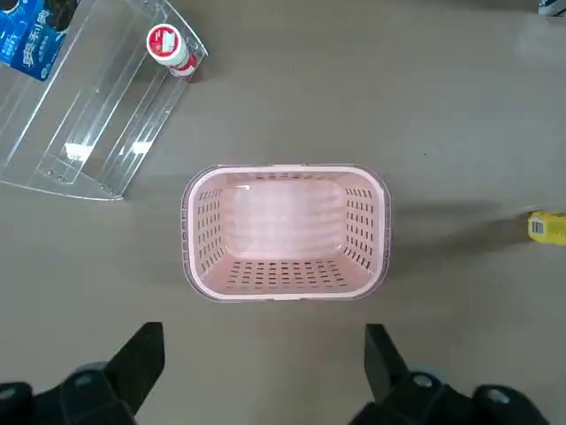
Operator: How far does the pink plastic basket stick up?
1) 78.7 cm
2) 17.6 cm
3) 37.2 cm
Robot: 2) 17.6 cm
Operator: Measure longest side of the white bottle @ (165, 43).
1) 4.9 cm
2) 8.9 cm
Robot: 2) 8.9 cm
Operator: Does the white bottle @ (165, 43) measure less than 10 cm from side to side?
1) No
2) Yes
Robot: 2) Yes
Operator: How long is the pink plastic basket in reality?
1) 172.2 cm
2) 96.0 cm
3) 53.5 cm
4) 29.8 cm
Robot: 4) 29.8 cm
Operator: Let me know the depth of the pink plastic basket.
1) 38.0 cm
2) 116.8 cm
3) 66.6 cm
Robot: 3) 66.6 cm
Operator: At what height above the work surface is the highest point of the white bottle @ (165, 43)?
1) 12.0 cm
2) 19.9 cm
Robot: 1) 12.0 cm
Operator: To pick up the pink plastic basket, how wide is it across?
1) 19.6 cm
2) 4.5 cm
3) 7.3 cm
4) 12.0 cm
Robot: 1) 19.6 cm
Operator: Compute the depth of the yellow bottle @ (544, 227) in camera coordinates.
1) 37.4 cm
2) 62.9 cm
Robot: 2) 62.9 cm
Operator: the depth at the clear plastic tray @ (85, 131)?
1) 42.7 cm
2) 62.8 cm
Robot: 2) 62.8 cm
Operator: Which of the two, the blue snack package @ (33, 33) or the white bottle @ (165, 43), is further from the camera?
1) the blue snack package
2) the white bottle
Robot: 2) the white bottle
